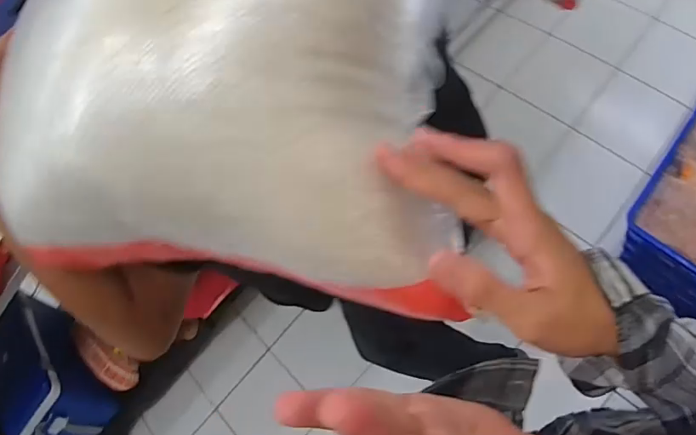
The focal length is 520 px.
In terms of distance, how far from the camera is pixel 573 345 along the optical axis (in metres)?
0.246

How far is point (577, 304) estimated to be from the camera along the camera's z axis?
0.808 ft

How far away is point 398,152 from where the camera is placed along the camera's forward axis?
0.945ft

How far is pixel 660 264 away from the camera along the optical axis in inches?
41.31

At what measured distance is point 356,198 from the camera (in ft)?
0.991

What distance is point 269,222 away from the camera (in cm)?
30.5

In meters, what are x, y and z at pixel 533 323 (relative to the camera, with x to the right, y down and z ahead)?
(0.089, 0.053, 0.241)

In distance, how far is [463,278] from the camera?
24.6cm

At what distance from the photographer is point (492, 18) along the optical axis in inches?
71.84

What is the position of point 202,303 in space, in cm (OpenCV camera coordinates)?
(-44.3, 26.2, 152.6)

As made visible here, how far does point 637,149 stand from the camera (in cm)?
151.2
